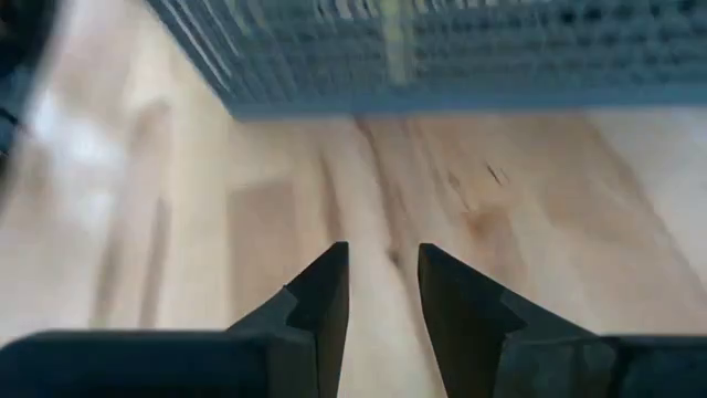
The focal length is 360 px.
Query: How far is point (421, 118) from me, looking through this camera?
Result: 23.0cm.
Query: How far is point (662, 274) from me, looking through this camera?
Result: 16.4cm.
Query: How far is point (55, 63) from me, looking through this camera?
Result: 34.2cm.
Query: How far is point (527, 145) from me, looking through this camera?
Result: 20.7cm.
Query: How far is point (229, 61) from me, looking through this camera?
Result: 20.7cm.
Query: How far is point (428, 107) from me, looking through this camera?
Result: 22.3cm.
